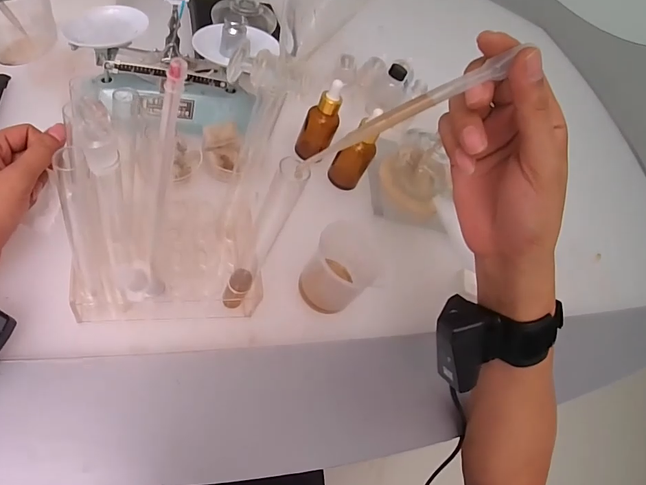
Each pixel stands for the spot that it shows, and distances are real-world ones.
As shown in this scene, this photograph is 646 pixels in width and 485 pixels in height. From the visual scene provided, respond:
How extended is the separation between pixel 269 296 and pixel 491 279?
0.178 metres

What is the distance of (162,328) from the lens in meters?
0.300

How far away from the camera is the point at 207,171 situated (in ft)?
1.257

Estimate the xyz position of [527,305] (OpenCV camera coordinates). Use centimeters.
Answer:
(14.1, 3.5, 26.1)

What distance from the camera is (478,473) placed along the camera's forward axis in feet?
1.088

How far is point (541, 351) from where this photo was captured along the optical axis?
0.270 metres

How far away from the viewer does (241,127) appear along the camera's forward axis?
424 mm

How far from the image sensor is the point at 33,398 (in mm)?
238

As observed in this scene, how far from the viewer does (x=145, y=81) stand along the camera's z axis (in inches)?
15.03

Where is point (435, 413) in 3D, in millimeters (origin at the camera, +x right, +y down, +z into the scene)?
(113, 152, 368)

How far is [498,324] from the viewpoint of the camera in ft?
0.907

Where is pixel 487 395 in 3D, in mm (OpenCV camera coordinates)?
(140, 114, 312)

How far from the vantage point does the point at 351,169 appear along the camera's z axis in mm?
426
